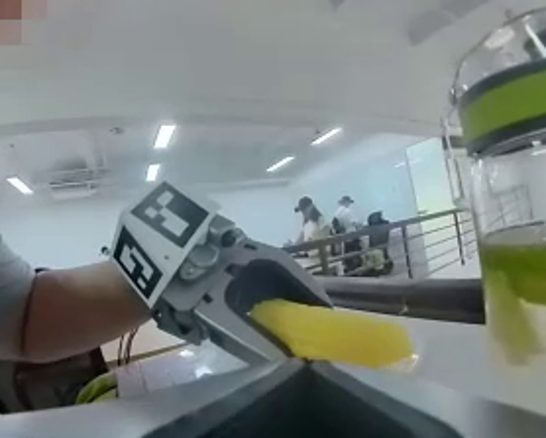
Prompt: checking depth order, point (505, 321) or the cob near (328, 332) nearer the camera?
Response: Point (505, 321)

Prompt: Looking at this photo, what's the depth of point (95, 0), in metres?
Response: 1.953 m

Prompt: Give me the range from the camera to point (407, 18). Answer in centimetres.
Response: 315.9 cm

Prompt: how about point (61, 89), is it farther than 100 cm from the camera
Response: Yes

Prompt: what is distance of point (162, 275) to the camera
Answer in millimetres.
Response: 240 mm

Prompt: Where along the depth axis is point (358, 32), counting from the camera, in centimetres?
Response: 317.1 cm

